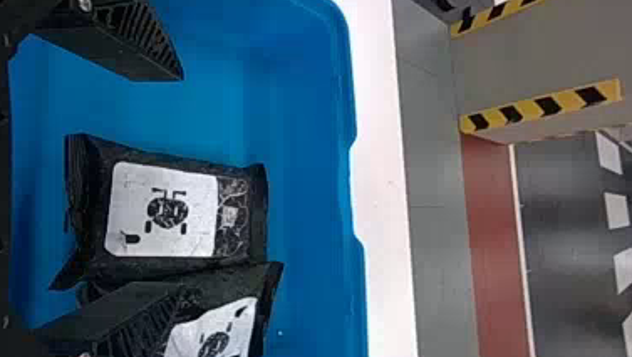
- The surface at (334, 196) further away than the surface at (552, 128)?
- no
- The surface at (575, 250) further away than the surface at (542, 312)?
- yes
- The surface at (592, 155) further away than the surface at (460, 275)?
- yes
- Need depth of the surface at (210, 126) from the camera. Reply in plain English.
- I'd say 0.30 metres.
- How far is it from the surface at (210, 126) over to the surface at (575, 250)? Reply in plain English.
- Estimated: 4.64 metres.
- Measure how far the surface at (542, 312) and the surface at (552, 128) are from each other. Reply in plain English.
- It comes to 1.60 metres.
